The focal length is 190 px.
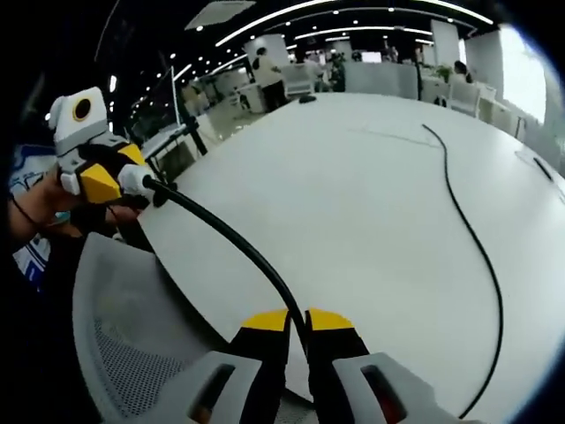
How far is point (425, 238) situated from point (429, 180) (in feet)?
0.487

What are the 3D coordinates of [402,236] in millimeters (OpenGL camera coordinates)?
(158, -24, -231)

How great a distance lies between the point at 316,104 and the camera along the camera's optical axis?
2.580 ft

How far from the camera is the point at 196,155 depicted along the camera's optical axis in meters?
1.784

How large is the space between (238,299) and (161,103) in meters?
0.809

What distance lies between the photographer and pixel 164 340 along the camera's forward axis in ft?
0.559

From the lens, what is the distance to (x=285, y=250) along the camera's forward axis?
0.866 ft

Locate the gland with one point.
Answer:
(134, 180)

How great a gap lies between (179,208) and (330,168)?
0.378 m

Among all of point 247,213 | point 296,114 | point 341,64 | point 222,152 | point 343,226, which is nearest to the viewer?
point 343,226

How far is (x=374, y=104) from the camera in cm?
66.4

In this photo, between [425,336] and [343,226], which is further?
[343,226]

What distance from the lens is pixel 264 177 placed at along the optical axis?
0.409 meters

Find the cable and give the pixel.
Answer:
[233,236]

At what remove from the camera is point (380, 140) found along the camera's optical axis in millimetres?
421

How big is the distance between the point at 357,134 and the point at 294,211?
330mm

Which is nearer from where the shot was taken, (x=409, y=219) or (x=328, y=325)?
(x=328, y=325)

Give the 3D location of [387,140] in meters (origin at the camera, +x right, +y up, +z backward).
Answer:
(0.259, 0.209, -0.417)

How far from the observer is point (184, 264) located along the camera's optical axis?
0.287 m
